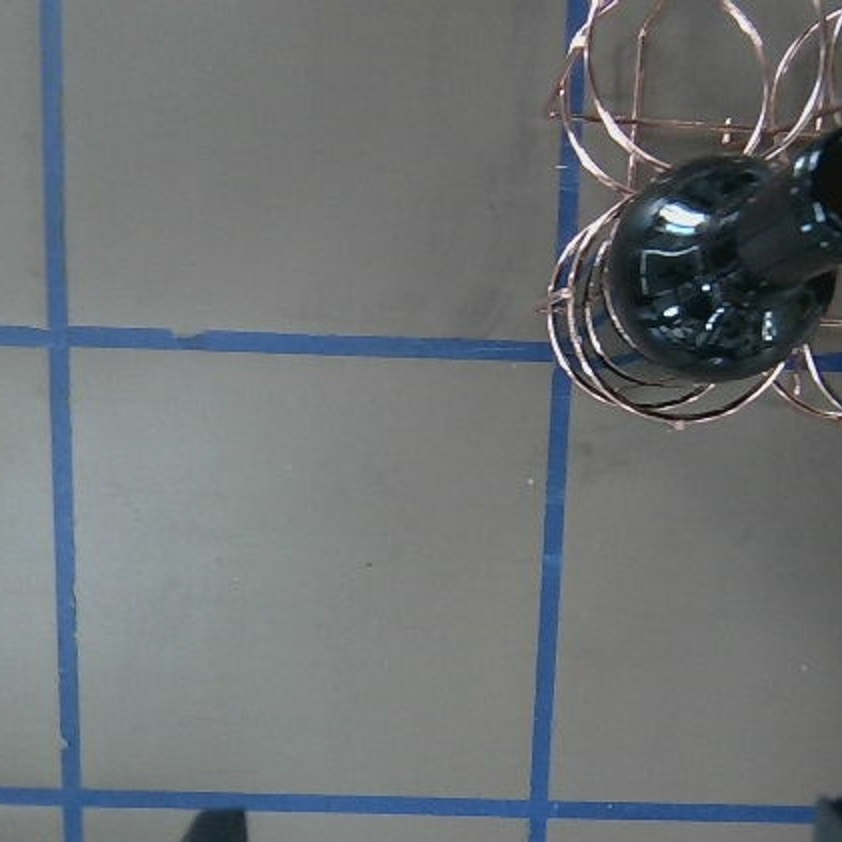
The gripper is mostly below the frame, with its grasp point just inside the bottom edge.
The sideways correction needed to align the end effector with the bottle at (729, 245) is 6.2 cm right.
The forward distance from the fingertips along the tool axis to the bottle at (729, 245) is 10.4 cm.
